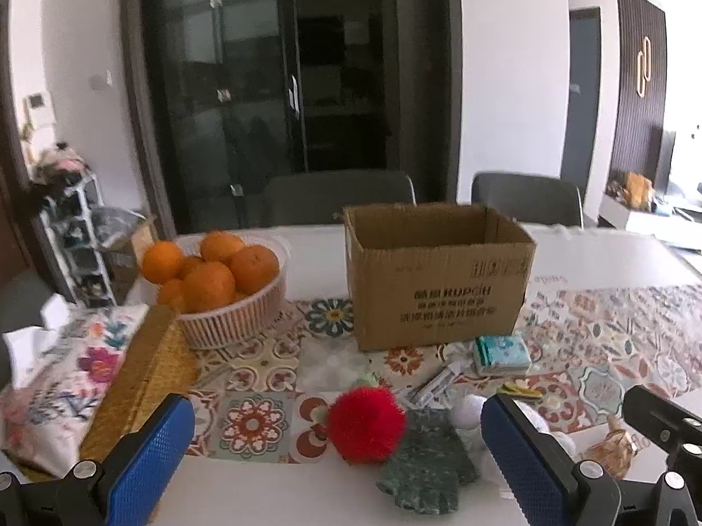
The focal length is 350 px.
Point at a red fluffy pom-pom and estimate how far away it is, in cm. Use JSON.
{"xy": [367, 424], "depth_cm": 29.4}
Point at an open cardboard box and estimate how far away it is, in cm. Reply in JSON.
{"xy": [438, 273], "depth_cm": 39.0}
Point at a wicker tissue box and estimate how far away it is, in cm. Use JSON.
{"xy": [138, 377], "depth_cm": 31.0}
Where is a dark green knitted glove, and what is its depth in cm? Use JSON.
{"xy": [427, 465], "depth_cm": 28.9}
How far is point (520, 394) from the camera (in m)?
0.355
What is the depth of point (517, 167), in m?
1.465
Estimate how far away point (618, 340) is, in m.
0.430
